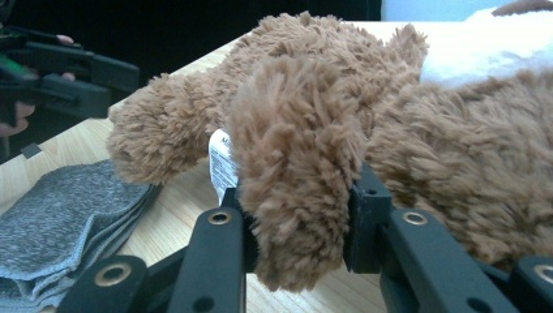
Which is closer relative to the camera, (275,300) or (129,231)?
(275,300)

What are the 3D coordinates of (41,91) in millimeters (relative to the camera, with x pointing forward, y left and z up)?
(209, 174, 49)

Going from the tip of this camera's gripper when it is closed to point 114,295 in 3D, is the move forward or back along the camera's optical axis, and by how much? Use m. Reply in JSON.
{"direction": "back", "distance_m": 0.067}

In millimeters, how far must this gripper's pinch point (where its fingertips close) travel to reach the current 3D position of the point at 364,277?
84

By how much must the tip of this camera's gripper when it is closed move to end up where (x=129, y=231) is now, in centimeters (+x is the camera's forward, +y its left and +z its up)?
(11.4, 12.6, -5.2)

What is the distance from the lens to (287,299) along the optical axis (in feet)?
0.520

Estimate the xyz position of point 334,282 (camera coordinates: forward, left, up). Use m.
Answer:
(0.159, -0.033, -0.070)

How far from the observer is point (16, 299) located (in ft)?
0.640

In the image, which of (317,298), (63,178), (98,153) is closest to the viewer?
(317,298)

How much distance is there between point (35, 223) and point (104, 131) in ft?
0.708

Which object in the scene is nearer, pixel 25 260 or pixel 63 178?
pixel 25 260

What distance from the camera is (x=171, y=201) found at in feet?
0.814

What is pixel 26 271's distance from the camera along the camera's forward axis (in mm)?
185

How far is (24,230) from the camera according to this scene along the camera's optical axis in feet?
0.693

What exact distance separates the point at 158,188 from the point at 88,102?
0.311 ft

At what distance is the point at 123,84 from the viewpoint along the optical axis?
0.272 meters

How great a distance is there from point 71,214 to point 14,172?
0.769 ft

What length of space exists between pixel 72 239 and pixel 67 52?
0.158 metres

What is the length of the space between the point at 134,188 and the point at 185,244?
0.250 feet

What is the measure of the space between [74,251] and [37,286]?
0.087 ft

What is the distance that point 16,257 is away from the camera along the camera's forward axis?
191 millimetres

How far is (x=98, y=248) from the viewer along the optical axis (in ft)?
0.666

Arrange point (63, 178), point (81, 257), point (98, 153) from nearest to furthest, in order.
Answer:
1. point (81, 257)
2. point (63, 178)
3. point (98, 153)

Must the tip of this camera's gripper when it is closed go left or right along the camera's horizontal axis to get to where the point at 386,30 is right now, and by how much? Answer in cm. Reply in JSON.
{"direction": "right", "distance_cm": 16.1}

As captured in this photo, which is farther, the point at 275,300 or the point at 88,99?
the point at 88,99

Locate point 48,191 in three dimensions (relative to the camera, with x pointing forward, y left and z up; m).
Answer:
(0.245, 0.198, -0.030)

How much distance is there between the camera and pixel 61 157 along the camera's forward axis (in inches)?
14.74
